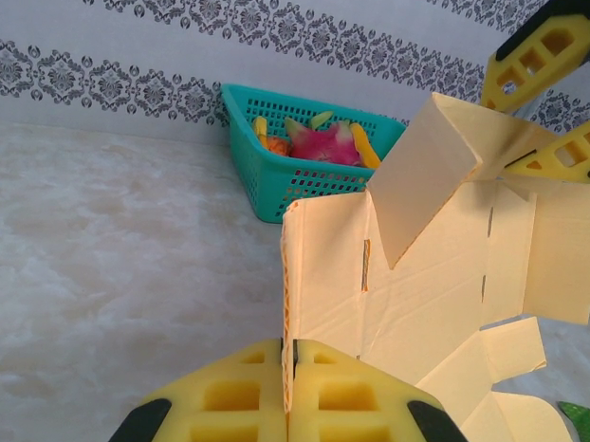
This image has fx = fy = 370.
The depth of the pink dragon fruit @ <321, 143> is 510mm.
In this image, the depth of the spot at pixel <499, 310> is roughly 255mm.
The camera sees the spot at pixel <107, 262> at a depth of 339mm.
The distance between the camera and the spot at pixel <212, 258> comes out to 388mm.
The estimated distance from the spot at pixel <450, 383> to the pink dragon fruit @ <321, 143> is 362mm.
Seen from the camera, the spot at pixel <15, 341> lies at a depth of 252mm.
